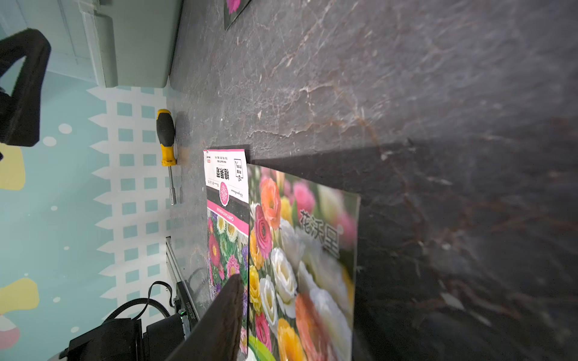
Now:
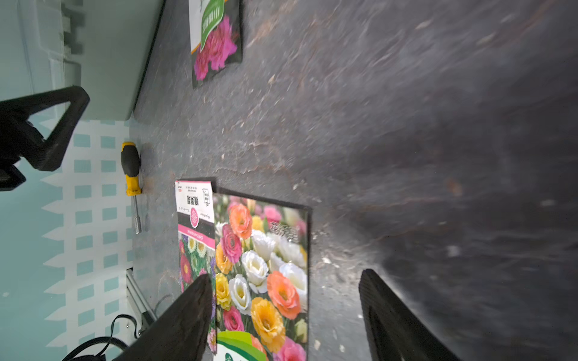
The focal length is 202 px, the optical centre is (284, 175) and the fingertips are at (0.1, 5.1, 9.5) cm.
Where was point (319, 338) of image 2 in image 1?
out of view
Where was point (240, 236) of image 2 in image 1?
[270, 225]
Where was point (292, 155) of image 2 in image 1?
[385, 97]
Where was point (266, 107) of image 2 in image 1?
[333, 20]
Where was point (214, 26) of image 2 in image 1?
out of view
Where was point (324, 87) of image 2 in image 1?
out of view
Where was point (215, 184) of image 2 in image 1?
[249, 153]
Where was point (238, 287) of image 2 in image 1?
[267, 293]
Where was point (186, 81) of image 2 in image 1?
[217, 23]
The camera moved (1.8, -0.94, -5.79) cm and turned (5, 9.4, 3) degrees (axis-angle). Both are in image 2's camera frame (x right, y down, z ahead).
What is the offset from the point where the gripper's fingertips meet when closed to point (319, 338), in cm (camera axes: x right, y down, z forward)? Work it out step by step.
In image 1: out of view, so can't triangulate
Depth ≈ 13.0 cm
Right of the camera ≈ 2.3 cm
Down from the camera ≈ 9.8 cm
From the fingertips = (right, down, depth) - fingertips = (2.3, 9.8, 13.0) - (0.1, 5.1, 9.5) = (2.2, 4.7, 3.5) cm
Between the fingers? no
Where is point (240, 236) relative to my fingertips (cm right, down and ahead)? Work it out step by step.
In image 1: (270, 225)
Lens distortion: small, but non-square pixels can throw off triangulation
Depth ≈ 18.7 cm
Right of the camera ≈ -4.1 cm
Down from the camera ≈ 5.3 cm
From the fingertips = (right, down, depth) - fingertips = (-4.1, 5.3, 18.7) - (0.1, 5.1, 9.5) = (-4.2, 0.2, 9.2) cm
Between the fingers? no
